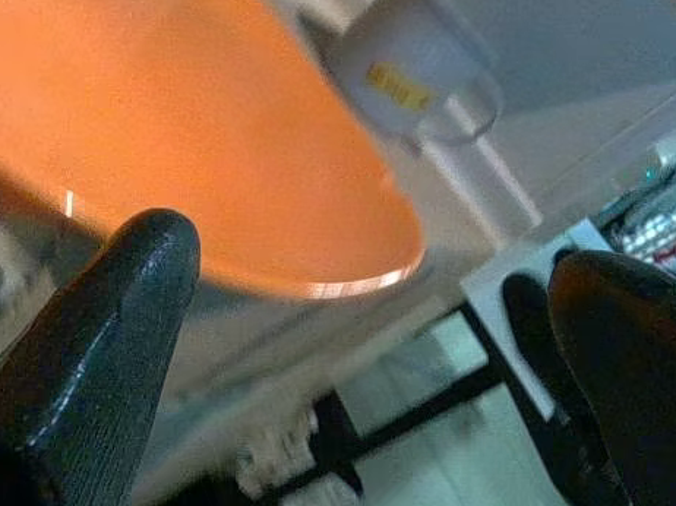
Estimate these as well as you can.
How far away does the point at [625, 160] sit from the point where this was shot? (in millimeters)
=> 413 millimeters.
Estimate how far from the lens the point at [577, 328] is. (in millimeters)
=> 95 millimeters.
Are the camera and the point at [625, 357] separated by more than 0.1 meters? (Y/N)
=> N.
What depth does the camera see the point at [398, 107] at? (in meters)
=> 0.365 meters.
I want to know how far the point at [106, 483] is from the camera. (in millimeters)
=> 70 millimeters.
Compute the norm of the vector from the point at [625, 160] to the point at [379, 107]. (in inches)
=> 7.3 inches.
